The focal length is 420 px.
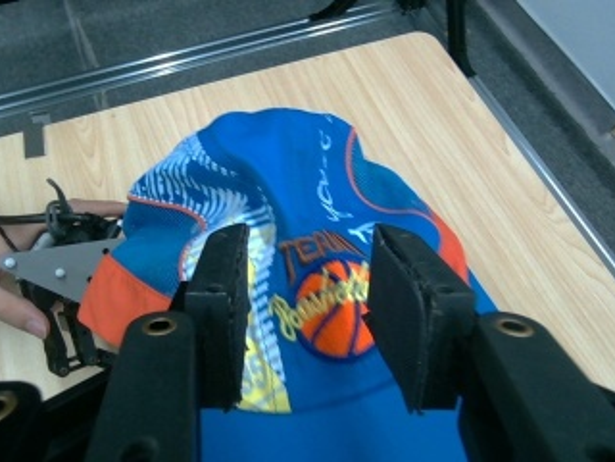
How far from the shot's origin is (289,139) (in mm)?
172

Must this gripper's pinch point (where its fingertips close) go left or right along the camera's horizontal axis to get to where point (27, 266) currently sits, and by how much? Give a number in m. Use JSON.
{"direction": "left", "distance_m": 0.167}

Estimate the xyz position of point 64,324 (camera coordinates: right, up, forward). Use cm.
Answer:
(-19.9, -7.6, 32.5)

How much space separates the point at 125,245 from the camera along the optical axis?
0.678 feet

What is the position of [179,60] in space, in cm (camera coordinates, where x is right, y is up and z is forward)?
(-40.4, 53.7, 128.5)

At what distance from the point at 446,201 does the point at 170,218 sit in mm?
356

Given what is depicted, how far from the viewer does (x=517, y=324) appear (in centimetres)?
7.2

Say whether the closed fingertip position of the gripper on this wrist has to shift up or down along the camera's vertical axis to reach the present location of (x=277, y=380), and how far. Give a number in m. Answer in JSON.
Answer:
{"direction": "down", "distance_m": 0.043}

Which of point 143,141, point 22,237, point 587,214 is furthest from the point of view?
point 587,214

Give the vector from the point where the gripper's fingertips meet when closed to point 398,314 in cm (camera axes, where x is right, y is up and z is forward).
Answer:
(1.8, -1.0, -2.8)

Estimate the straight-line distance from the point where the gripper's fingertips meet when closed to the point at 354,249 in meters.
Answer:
0.030

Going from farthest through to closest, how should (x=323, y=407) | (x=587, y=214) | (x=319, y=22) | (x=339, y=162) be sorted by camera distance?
(x=319, y=22) > (x=587, y=214) > (x=339, y=162) > (x=323, y=407)

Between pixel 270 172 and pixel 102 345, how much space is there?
25.8 centimetres

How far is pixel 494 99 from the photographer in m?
1.369

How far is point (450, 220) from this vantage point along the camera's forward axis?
465mm

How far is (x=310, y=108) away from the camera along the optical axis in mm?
507

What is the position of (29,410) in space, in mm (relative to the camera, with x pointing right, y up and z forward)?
(-38, -25, 55)

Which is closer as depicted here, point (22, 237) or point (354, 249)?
point (354, 249)

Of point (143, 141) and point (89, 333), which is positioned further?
point (143, 141)

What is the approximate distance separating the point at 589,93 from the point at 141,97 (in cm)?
138.6

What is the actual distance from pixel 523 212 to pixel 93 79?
3.985 ft

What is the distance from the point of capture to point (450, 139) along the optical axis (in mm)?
513

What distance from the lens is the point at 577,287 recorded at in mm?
452

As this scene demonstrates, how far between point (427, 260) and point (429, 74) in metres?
0.531

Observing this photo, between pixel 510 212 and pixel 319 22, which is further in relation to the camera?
pixel 319 22

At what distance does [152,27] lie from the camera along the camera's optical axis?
1334 millimetres

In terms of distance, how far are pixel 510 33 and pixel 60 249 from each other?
166.8 centimetres
